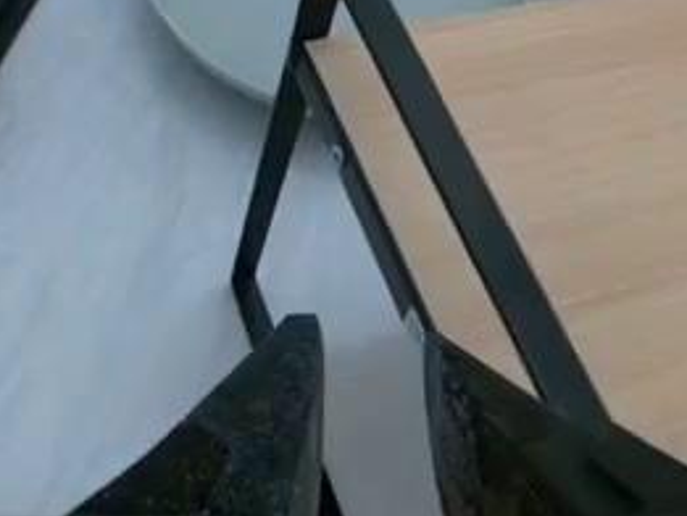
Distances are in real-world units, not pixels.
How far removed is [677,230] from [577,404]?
0.08 m

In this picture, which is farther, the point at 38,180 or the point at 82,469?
the point at 38,180

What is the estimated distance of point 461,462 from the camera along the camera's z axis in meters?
0.09

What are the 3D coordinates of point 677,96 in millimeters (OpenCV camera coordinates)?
(90, -44, 235)

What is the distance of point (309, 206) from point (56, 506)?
15.7 centimetres

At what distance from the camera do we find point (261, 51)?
40.4 cm

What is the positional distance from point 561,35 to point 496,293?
0.11 m

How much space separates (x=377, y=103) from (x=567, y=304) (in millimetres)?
66

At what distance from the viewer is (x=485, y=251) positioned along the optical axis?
162 mm

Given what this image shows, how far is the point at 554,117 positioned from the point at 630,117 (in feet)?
0.07

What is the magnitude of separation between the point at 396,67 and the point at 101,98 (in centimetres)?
23.3

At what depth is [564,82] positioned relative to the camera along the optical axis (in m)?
0.23

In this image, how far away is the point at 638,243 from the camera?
209 millimetres

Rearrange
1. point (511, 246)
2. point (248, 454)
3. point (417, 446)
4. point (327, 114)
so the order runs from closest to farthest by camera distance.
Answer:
point (248, 454) → point (511, 246) → point (327, 114) → point (417, 446)

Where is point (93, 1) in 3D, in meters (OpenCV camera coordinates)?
(-0.122, -0.125, 0.399)

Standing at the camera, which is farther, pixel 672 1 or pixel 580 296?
pixel 672 1

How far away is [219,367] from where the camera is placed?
1.076 feet

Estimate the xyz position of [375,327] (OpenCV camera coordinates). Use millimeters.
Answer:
(12, 28, 350)

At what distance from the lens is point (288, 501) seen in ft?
0.22

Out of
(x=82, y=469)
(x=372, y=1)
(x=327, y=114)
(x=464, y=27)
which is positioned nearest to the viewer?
(x=372, y=1)

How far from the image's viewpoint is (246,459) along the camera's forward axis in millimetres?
69

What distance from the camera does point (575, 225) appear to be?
0.682ft
